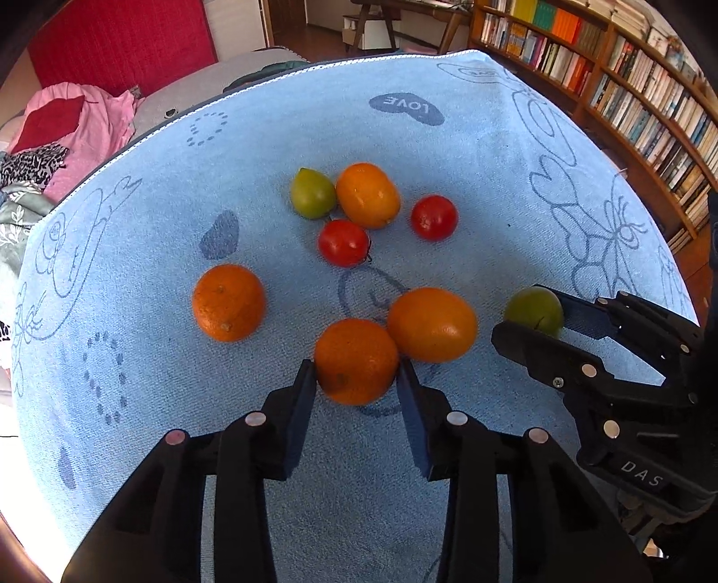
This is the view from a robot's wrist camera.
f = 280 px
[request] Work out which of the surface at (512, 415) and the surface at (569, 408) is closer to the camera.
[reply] the surface at (569, 408)
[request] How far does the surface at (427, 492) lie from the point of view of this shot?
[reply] 0.113 metres
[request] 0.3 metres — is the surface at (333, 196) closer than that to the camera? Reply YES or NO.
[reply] YES
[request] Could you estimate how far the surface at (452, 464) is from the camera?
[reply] 0.061 metres
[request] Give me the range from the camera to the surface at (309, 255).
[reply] 0.161 metres
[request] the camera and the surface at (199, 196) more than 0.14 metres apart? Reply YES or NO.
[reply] YES
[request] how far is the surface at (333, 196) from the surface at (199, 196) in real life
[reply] 0.110 metres
